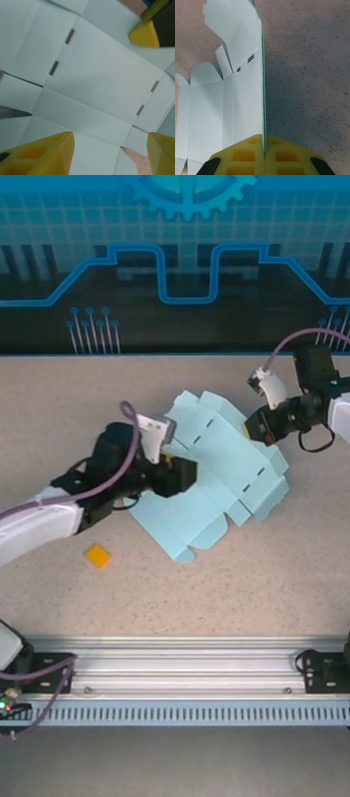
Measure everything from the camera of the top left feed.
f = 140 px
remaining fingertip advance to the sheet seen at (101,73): 4.8 in
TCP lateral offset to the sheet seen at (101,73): 0.5 in left
